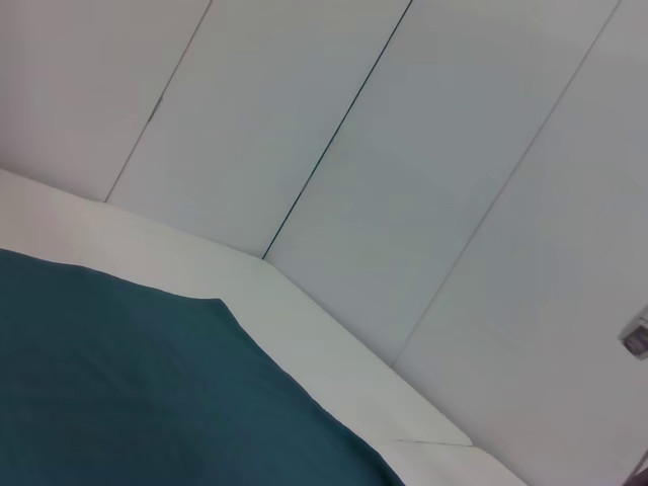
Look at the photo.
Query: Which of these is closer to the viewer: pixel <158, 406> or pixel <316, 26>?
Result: pixel <158, 406>
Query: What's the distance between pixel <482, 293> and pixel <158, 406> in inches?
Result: 24.4
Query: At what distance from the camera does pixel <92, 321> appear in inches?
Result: 22.6
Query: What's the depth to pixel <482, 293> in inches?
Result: 38.6
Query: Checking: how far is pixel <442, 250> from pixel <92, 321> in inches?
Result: 24.8
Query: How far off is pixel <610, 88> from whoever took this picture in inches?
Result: 36.4
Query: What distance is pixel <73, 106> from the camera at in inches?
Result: 35.0
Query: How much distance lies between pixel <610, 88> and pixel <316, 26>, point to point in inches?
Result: 19.2
